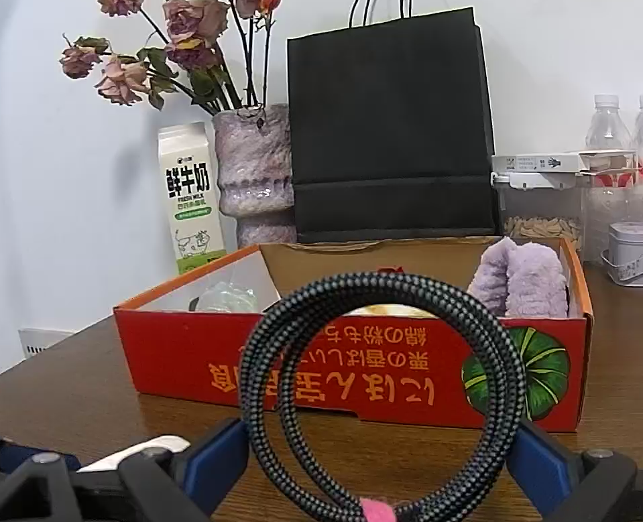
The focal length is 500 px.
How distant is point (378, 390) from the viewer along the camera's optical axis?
0.284 metres

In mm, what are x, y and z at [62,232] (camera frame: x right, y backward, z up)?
(-604, -1047, 78)

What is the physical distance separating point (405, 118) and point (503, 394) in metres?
0.515

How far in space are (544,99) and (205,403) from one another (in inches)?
22.11

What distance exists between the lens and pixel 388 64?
570 mm

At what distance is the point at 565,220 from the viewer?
1.760ft

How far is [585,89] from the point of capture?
1.880 feet

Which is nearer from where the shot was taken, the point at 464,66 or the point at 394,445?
the point at 394,445

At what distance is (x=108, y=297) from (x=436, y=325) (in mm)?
935

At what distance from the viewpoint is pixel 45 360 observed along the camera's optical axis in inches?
19.01

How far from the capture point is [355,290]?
0.375 ft

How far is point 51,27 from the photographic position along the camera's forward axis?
0.942 metres

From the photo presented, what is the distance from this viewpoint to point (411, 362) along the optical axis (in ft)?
0.886

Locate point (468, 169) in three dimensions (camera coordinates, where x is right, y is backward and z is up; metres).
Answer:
(0.167, -0.554, 0.108)

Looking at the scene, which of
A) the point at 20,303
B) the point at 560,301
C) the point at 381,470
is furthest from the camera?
the point at 20,303

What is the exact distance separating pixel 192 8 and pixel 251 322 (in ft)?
1.440

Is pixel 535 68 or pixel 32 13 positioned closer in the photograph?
pixel 535 68

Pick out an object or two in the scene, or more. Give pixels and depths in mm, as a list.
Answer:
- dried flowers (174, 20): 552 mm
